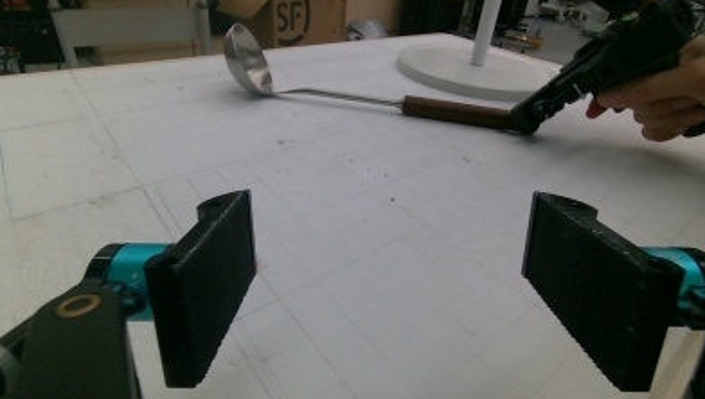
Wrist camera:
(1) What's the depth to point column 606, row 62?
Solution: Close to 11.6 inches.
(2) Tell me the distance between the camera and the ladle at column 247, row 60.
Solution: It's 14.8 inches away.
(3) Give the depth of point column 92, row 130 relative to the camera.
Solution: That's 11.8 inches.
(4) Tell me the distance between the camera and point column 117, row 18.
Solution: I'd estimate 66.2 inches.
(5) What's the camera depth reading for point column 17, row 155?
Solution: Looks like 10.2 inches.
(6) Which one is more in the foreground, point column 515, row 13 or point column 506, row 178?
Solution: It looks like point column 506, row 178 is nearer.
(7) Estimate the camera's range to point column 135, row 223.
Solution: The camera is 8.4 inches from point column 135, row 223.
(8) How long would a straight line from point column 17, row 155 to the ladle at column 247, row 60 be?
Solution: The distance is about 7.9 inches.
